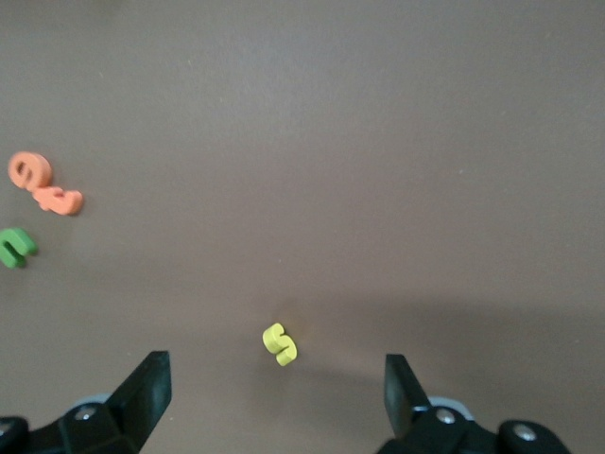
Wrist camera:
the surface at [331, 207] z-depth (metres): 0.233
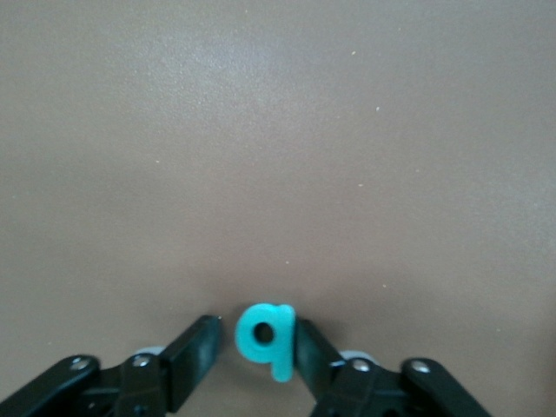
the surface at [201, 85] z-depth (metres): 0.151
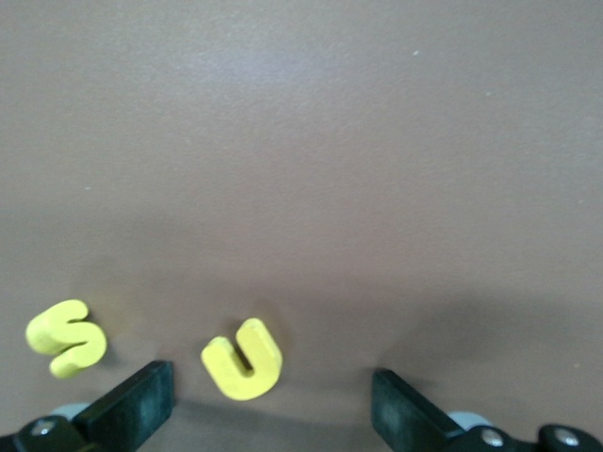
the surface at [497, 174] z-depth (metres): 0.123
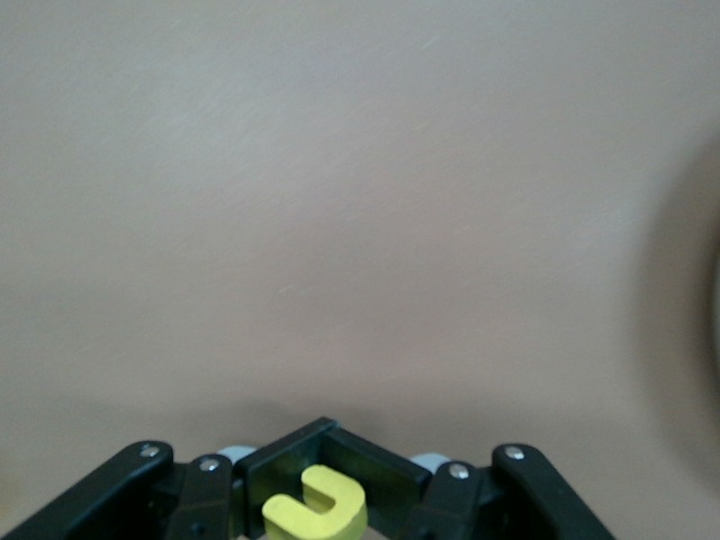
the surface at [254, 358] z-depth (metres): 0.175
